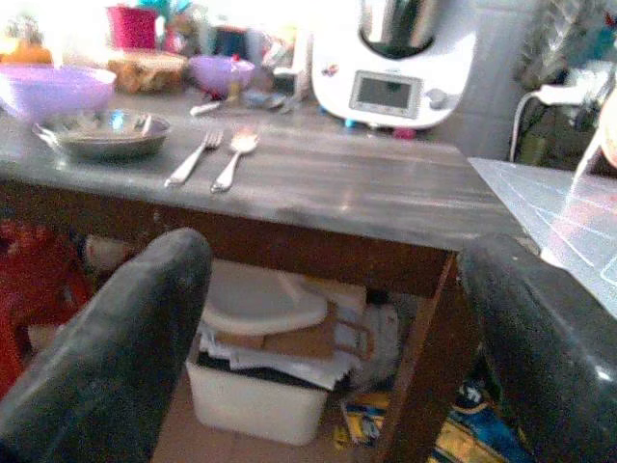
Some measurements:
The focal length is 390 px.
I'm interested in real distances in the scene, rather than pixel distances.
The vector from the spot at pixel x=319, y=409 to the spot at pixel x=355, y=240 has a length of 59.2 centimetres.
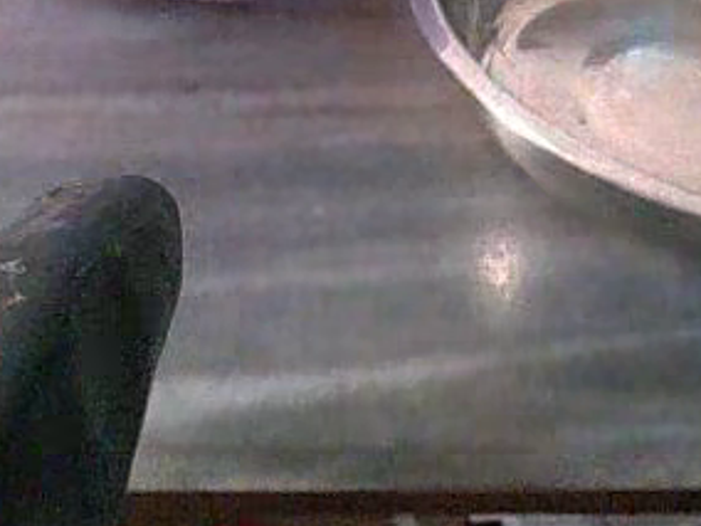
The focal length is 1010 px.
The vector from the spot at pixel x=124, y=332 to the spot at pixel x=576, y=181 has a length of 10.4 centimetres.
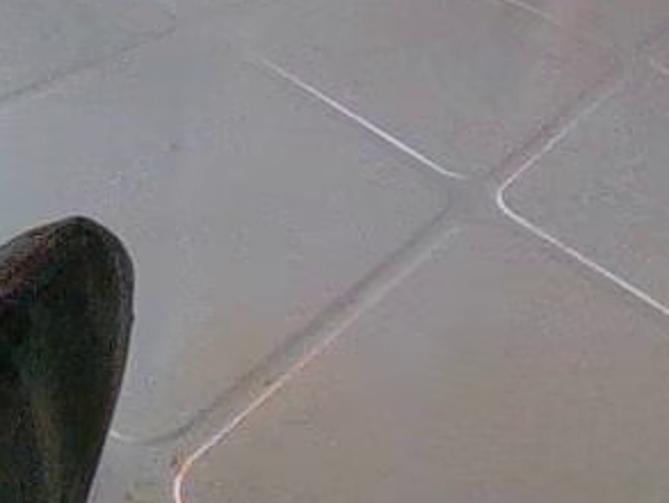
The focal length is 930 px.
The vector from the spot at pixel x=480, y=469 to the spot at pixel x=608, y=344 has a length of 4.4 centimetres.
